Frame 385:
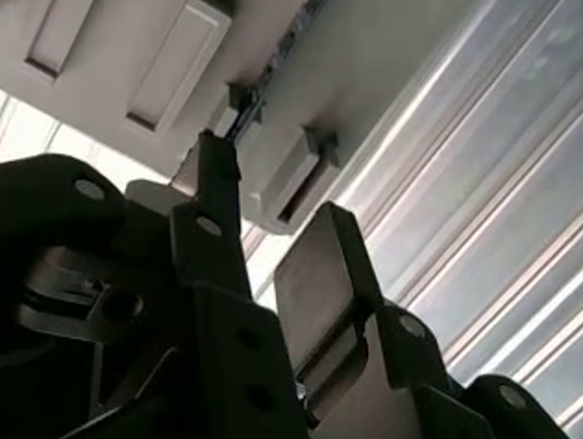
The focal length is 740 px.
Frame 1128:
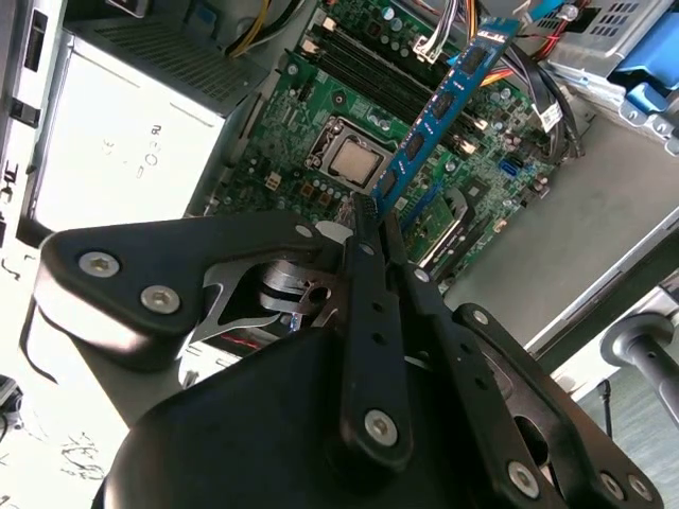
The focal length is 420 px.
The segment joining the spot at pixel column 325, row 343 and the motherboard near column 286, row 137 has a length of 298 mm.
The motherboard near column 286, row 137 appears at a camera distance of 360 mm.
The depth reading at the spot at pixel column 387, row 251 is 138 mm.
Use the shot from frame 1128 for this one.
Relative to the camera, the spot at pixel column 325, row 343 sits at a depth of 89 mm.
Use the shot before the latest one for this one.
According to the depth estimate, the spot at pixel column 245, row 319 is 96 mm from the camera.
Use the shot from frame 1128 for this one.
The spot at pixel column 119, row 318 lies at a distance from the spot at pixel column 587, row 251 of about 317 mm.
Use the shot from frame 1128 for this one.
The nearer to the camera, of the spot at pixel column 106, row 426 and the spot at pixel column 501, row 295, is the spot at pixel column 106, row 426.
